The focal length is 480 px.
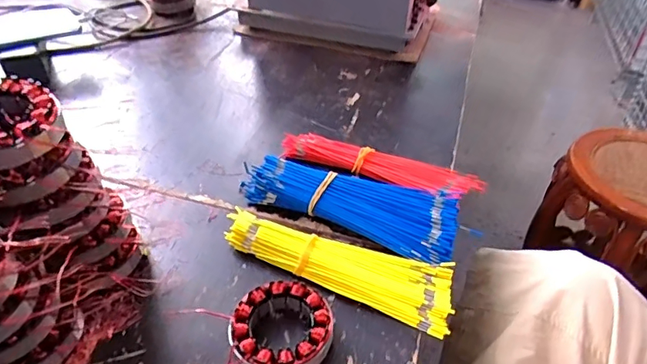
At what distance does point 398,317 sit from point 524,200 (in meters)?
1.088

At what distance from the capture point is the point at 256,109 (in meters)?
0.727

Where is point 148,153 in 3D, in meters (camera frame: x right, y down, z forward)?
(-0.226, -0.036, 0.640)

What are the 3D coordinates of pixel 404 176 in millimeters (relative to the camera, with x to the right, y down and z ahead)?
(101, -6, 594)

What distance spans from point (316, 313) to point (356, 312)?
5.0 centimetres

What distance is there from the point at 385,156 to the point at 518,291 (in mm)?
227

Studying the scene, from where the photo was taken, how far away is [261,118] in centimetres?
70.2

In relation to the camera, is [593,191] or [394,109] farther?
[593,191]

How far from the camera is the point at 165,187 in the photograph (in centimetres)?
58.7

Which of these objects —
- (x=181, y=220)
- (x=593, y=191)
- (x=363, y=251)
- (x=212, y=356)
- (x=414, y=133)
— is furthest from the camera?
(x=593, y=191)

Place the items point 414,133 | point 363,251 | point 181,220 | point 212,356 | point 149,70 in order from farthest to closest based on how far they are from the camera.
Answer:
point 149,70 > point 414,133 > point 181,220 > point 363,251 > point 212,356

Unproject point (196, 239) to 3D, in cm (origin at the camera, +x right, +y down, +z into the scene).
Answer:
(-13.6, 6.2, 52.6)

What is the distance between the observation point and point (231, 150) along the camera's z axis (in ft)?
2.127

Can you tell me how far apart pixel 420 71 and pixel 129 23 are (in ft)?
1.795

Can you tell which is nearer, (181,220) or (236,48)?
(181,220)

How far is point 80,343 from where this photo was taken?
0.431m

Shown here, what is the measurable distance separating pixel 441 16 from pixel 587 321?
0.729 meters

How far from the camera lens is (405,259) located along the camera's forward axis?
488mm

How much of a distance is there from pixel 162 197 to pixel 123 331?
176mm

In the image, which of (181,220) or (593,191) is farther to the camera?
(593,191)

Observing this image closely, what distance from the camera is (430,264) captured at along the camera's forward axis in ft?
1.598

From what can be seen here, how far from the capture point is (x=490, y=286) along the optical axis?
0.564m

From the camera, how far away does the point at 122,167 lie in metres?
0.617
